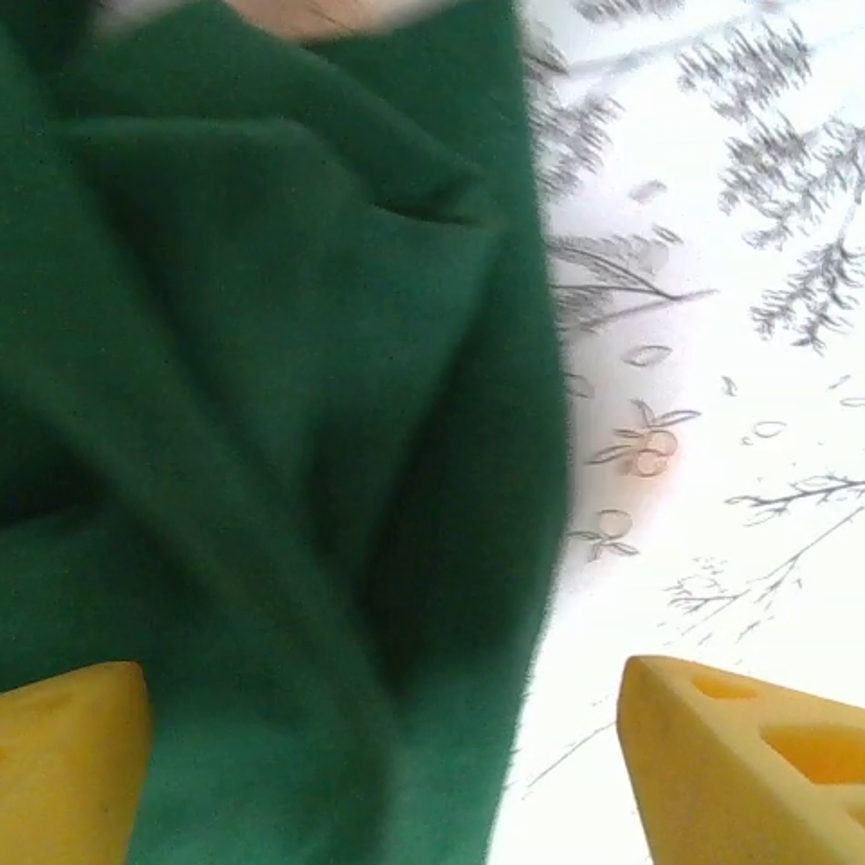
Compute the up-down displacement of the green cloth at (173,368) from the gripper's pointing axis in the gripper's frame. Give it in millimeters.
=> up: 39 millimeters
What's the distance from my viewpoint to the green cloth? Give it in millimeters.
=> 92 millimeters
What's the lateral misalignment of the green cloth relative to the jaws? Give it in millimeters.
=> left: 28 millimeters
